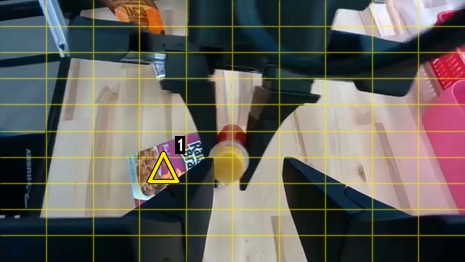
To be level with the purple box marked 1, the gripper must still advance one hundred sixty-five millimetres.
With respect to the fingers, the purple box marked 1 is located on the left.
